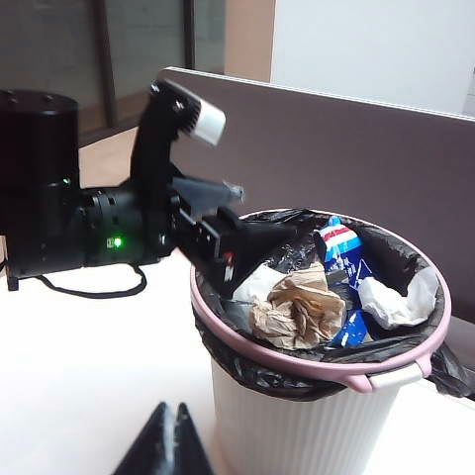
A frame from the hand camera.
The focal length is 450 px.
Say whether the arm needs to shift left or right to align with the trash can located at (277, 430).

right

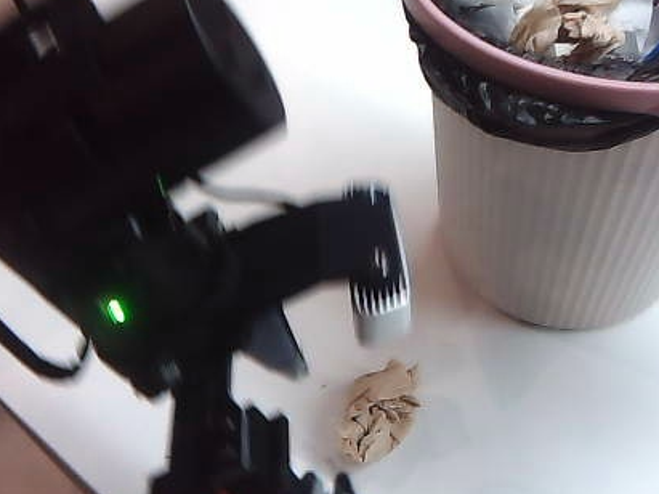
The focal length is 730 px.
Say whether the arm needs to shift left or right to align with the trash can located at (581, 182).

right

